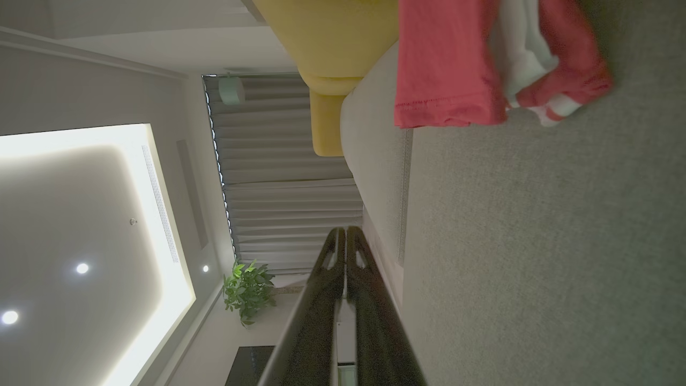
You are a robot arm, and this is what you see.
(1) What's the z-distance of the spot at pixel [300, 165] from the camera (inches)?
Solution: 146.5 inches.
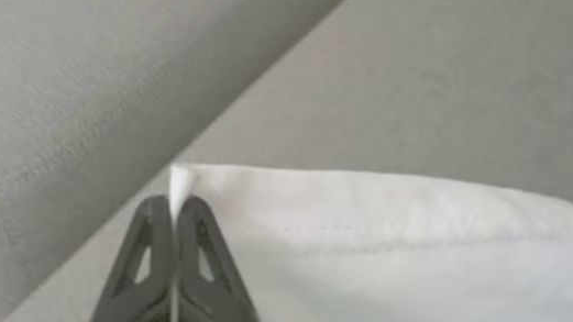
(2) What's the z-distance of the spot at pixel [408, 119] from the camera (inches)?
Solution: 11.2 inches.
